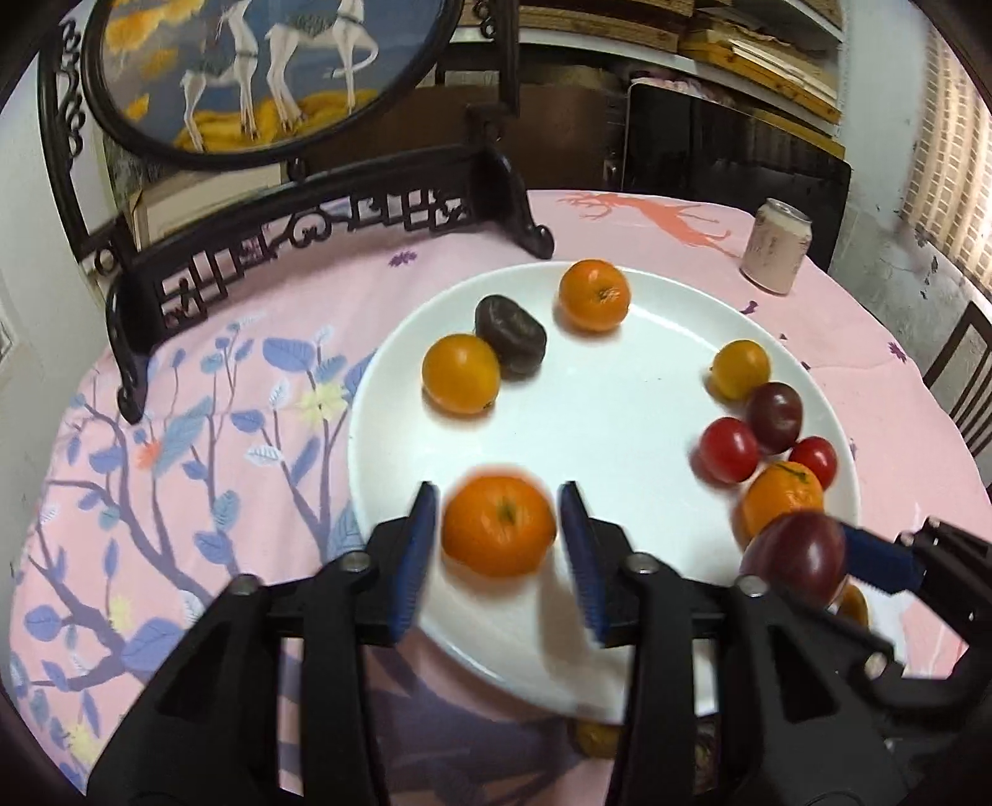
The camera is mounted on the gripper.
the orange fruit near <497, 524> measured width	1.5 inches
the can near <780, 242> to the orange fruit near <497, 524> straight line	14.6 inches
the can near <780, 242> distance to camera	10.8 inches
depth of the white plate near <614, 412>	7.7 inches
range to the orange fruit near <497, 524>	4.7 inches
